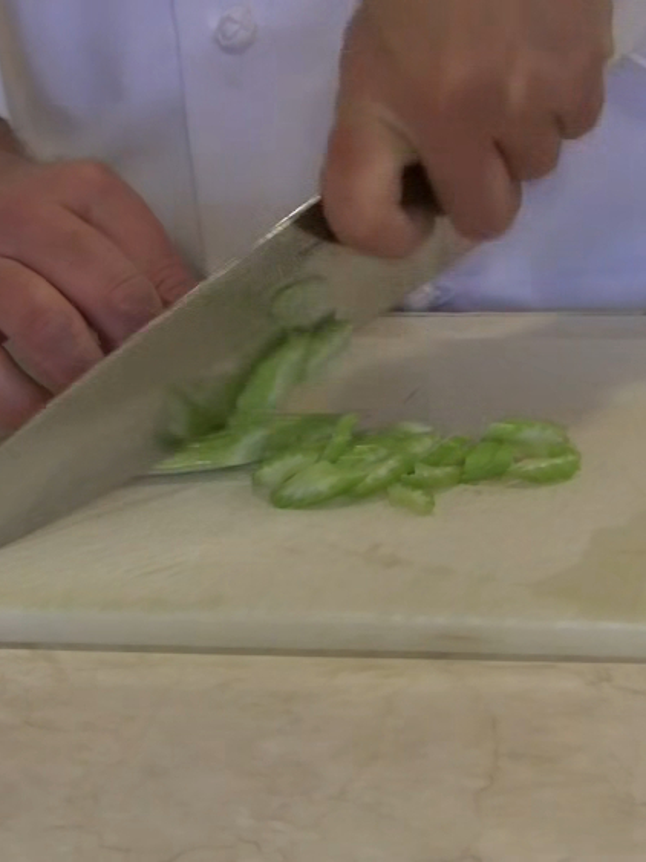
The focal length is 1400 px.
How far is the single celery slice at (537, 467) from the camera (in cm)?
71.4
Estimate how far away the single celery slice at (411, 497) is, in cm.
69.6
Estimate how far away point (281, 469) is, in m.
0.715
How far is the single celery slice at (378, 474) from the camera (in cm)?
70.6
